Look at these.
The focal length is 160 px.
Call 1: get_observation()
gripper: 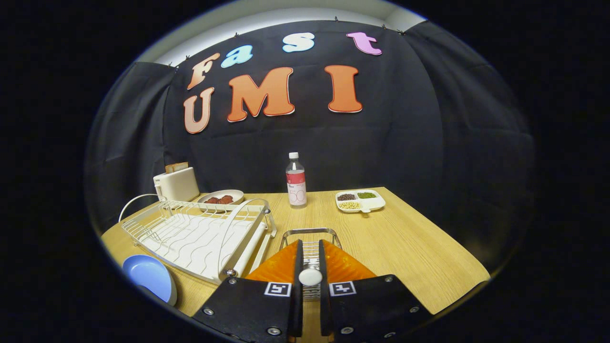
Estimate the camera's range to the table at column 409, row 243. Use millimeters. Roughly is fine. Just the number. 237
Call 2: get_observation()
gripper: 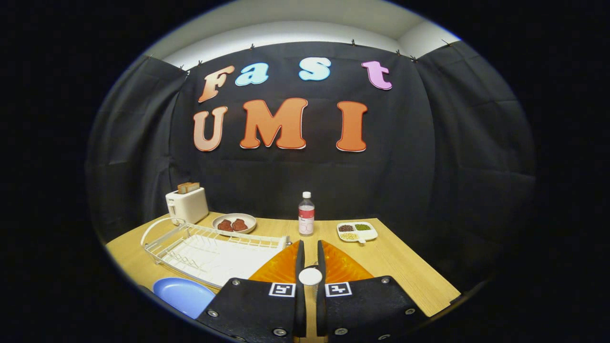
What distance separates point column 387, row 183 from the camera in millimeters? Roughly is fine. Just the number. 721
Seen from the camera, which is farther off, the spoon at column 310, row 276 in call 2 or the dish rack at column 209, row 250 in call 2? dish rack
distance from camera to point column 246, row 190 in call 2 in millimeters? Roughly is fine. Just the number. 751
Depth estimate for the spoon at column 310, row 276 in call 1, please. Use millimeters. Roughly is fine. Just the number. 78
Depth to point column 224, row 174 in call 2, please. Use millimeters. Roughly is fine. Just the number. 747
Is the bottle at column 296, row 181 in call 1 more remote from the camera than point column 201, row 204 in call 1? Yes
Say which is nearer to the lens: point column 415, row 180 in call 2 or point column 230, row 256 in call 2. point column 230, row 256 in call 2
